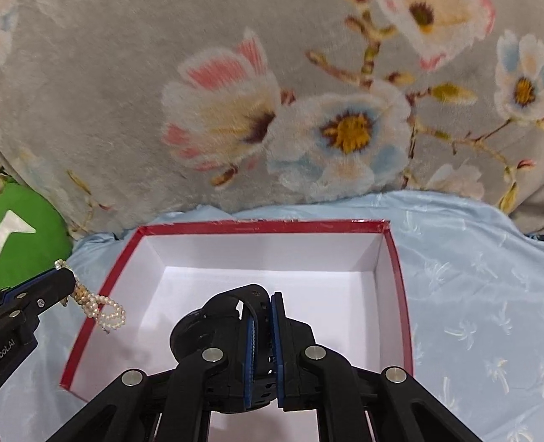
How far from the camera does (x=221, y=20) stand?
217 millimetres

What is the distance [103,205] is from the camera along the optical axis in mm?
444

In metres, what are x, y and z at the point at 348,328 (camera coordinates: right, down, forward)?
(0.090, 0.122, 0.273)

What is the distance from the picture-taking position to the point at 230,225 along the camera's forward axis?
30.8cm

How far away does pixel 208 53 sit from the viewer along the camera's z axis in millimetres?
247

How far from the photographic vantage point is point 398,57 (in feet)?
0.782

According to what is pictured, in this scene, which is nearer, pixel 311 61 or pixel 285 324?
pixel 285 324

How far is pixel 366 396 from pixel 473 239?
380 millimetres

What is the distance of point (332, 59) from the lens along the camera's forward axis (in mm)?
256

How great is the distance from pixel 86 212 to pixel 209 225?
0.353 m

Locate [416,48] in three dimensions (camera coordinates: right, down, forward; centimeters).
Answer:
(17.3, -20.9, 22.5)

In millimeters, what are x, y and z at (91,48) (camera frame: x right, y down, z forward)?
(-229, -231, 220)

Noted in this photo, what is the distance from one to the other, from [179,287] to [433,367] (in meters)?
0.359

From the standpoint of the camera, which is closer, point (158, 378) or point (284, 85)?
point (158, 378)

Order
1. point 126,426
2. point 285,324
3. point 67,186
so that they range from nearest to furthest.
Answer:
point 126,426, point 285,324, point 67,186

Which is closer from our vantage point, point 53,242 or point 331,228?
point 331,228

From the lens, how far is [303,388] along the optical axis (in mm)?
63

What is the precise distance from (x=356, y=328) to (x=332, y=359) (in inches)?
9.07

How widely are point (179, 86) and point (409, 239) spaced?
36.9cm

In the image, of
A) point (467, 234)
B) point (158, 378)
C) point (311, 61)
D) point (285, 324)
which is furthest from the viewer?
point (467, 234)

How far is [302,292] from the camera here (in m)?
0.321

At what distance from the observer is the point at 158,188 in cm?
42.1

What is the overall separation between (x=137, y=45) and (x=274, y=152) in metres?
0.241
